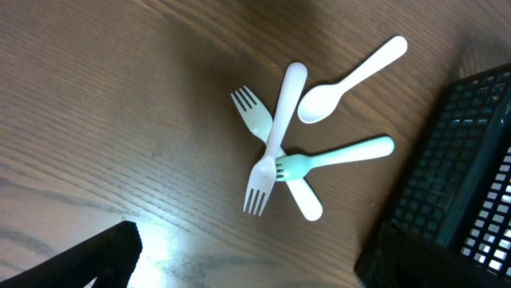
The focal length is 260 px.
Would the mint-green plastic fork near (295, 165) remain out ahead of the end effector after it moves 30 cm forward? No
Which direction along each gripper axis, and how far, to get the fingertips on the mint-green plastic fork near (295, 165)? 4.0 cm to the right / 6.4 cm down / 15.8 cm forward
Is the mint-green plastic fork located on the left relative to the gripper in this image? No
